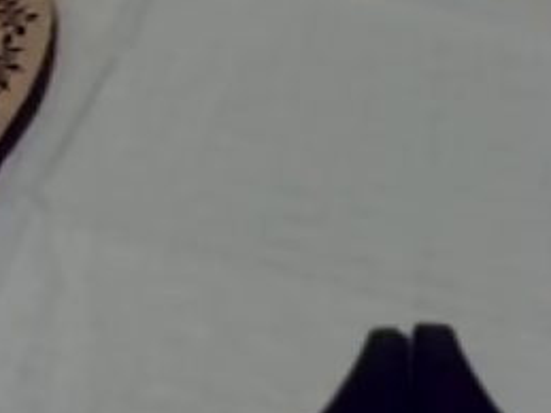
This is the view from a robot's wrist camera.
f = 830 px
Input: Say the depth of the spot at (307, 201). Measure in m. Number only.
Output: 0.336
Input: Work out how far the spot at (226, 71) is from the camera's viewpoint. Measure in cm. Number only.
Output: 37.7
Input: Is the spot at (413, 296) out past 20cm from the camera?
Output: Yep
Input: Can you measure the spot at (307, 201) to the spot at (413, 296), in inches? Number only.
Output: 2.3
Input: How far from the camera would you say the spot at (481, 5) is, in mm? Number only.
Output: 433
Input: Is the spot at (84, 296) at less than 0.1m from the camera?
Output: Nope
